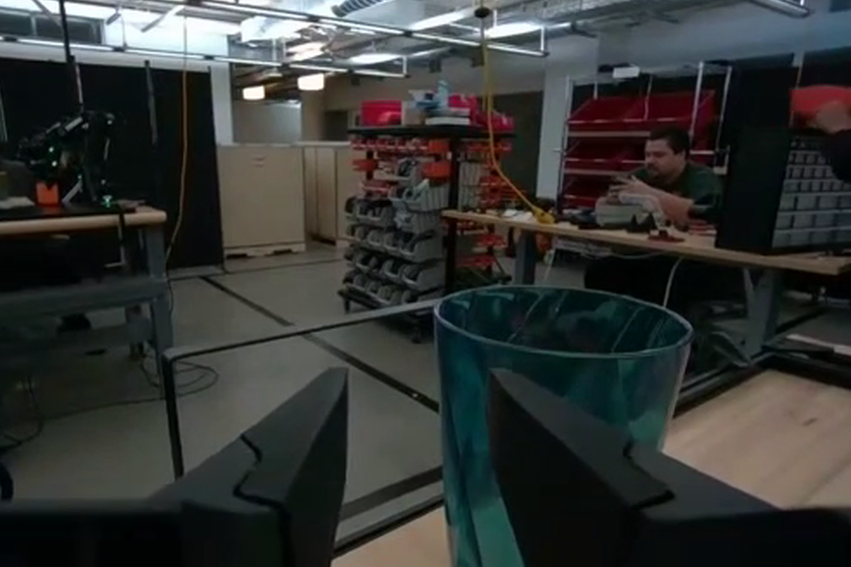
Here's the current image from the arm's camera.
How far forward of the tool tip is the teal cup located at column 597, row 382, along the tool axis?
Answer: 5.4 centimetres.
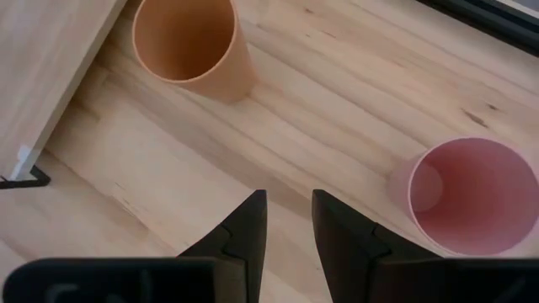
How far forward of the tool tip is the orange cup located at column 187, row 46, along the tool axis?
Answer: 18.9 centimetres.
